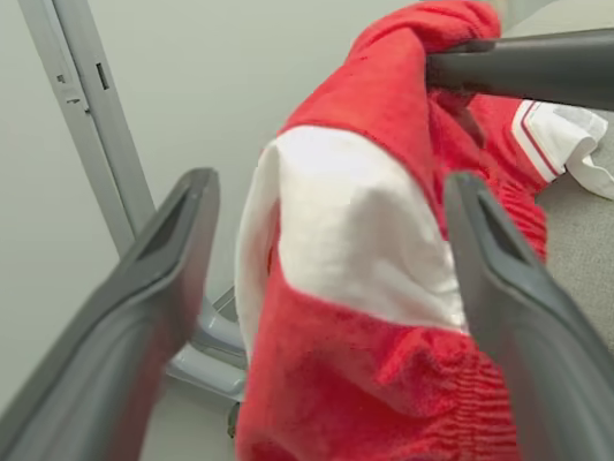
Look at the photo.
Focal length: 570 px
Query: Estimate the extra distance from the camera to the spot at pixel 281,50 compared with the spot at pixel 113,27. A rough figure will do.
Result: roughly 268 mm
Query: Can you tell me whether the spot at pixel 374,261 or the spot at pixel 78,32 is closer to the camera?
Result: the spot at pixel 374,261
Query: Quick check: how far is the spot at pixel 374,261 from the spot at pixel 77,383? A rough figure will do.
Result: roughly 71 mm
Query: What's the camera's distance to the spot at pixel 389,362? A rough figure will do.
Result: roughly 130 mm
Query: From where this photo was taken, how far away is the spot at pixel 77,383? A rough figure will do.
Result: roughly 66 mm
